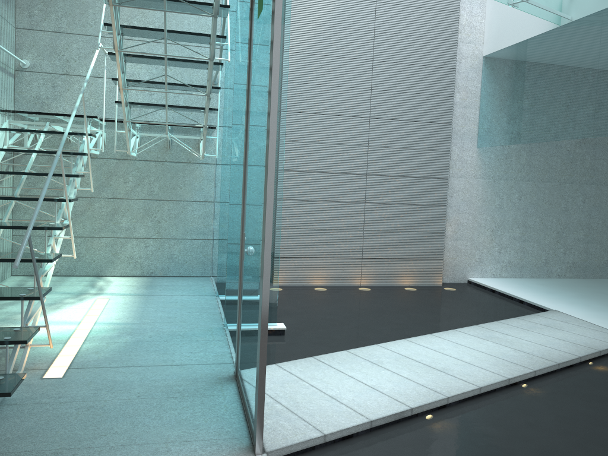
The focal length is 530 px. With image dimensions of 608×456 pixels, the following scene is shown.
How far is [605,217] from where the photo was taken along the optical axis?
676 cm

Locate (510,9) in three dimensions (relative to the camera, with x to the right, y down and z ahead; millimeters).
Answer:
(2245, -2175, 5708)

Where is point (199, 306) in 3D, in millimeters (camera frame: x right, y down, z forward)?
(-876, 806, 4401)

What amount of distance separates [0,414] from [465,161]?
5330 millimetres

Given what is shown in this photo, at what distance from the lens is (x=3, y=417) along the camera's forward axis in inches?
90.3

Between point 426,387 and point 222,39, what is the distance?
8.85 ft

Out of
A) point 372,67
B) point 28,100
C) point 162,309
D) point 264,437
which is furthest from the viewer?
point 372,67

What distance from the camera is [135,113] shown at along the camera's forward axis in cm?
538

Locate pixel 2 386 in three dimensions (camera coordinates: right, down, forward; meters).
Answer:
(-1.35, 0.79, 2.36)

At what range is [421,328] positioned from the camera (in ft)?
13.9

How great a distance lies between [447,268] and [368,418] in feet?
13.5

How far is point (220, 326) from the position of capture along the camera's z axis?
3.84 meters

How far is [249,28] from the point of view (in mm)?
2800

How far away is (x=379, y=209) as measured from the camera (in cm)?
586

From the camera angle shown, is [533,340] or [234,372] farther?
[533,340]

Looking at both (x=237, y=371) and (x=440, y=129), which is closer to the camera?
(x=237, y=371)

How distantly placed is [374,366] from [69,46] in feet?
14.0

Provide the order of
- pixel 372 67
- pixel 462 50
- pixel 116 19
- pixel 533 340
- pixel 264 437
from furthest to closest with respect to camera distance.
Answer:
pixel 462 50 > pixel 372 67 > pixel 533 340 > pixel 116 19 > pixel 264 437

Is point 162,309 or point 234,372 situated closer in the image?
point 234,372

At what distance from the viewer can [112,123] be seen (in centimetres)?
462

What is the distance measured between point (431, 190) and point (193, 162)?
105 inches

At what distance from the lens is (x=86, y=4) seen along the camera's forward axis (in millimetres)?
5214

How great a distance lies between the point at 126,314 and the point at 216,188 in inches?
66.2
